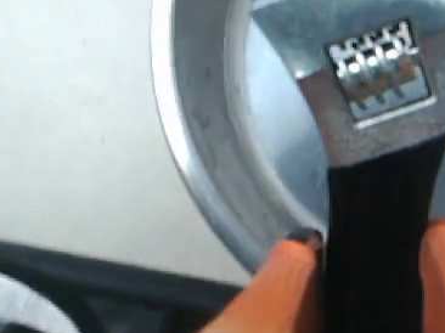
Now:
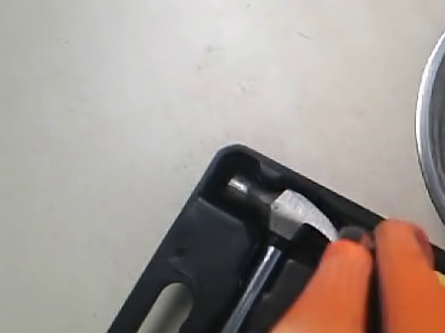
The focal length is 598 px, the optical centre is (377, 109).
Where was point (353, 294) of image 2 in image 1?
on the gripper
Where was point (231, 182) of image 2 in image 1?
out of view
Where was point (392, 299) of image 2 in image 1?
on the gripper
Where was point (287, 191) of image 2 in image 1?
out of view
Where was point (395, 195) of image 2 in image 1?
[182, 214]
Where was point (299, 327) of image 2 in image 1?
on the gripper
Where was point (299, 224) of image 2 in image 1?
[5, 318]
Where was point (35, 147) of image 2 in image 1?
out of view
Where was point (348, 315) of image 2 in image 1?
on the gripper
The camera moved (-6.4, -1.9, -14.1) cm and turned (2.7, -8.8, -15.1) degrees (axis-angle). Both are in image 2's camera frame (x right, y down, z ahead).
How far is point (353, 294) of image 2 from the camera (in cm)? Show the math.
Match in image 1: it moves with the camera, so can't triangulate
Estimated depth ≈ 8.8 cm
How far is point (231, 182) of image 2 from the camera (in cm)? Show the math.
Match in image 1: out of view, so can't triangulate
Estimated depth ≈ 37.9 cm
